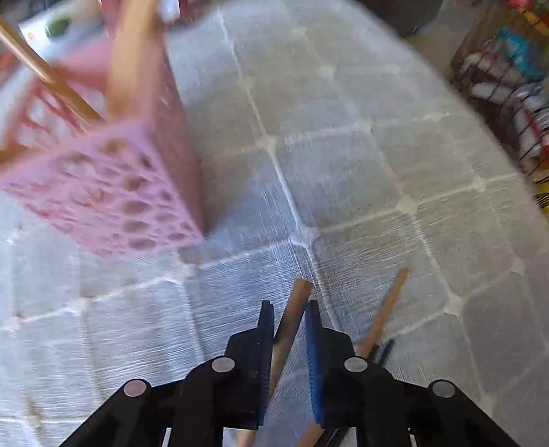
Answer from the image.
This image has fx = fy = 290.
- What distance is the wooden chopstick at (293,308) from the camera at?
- Close to 4.9 in.
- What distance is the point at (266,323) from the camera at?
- Close to 4.0 in.
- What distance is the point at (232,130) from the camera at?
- Close to 7.7 in.
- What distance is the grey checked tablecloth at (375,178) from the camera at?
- Close to 7.1 in.
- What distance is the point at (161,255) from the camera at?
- Close to 6.1 in.
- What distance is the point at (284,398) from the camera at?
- Close to 4.9 in.
